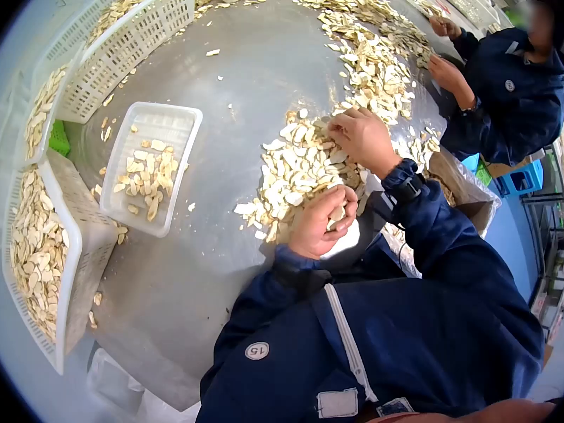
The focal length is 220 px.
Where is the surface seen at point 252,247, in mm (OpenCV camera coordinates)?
(-56, 69, 407)

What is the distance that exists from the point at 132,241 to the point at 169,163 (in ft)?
0.633

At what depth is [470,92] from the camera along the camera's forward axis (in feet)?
1.093

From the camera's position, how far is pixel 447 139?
1.783ft

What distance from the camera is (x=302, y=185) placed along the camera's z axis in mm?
405

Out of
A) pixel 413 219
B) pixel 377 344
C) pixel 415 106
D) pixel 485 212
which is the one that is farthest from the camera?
pixel 485 212

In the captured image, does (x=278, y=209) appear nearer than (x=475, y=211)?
Yes

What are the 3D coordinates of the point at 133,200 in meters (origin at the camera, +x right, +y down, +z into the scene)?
(-0.320, -0.021, 0.388)

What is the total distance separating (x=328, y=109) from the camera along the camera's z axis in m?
0.423

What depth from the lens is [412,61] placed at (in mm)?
446

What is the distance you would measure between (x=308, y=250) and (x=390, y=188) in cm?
17.2

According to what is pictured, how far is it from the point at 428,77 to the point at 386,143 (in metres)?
0.397

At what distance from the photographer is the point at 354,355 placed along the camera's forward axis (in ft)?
0.540

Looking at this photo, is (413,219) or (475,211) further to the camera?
(475,211)

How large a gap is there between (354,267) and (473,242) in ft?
0.774

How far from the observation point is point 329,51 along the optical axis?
16.71 inches

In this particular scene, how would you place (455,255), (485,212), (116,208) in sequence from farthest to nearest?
(485,212) > (116,208) > (455,255)

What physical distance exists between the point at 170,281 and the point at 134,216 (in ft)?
0.519

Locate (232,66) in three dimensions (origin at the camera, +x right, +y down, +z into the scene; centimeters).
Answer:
(-12.0, -33.4, 41.1)

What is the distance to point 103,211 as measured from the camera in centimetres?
36.8

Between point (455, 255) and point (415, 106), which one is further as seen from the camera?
point (415, 106)

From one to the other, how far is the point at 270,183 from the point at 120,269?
0.397 meters

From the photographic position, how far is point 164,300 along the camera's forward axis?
38.9 centimetres
